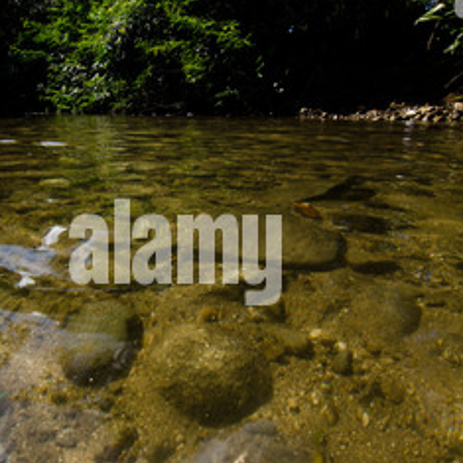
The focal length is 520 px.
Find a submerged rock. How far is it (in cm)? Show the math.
Pixel: (211, 373)
Opposite edges: (152, 353), (270, 393)
Apparent span = √((270 - 152)² + (393 - 353)²) = 125 px
Real span ≈ 16.2 cm
Distance = focal length · real span / apparent span = 520 · 16.2 / 125 = 67.4 cm
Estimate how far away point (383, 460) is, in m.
0.588
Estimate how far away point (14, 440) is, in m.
0.599
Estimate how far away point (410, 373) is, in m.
0.697
